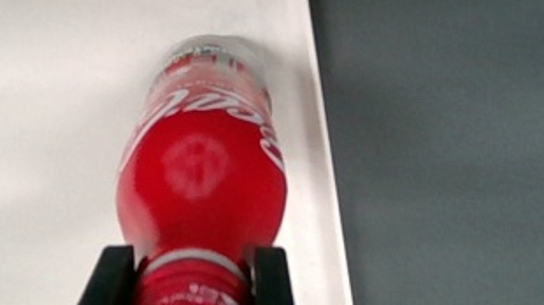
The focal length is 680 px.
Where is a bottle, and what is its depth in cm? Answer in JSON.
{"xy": [202, 179], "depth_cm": 17.2}
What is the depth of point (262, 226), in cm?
17.3
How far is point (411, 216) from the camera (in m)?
0.31
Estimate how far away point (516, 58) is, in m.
0.30
